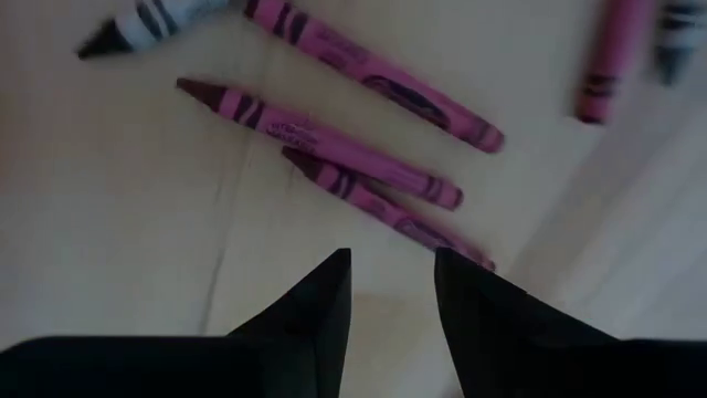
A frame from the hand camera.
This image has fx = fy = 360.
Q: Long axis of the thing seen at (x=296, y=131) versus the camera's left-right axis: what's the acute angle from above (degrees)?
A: 27°
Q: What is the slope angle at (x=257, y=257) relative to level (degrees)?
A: 0°
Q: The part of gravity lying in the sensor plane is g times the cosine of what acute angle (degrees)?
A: 61°
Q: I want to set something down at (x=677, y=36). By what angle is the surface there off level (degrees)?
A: 56°
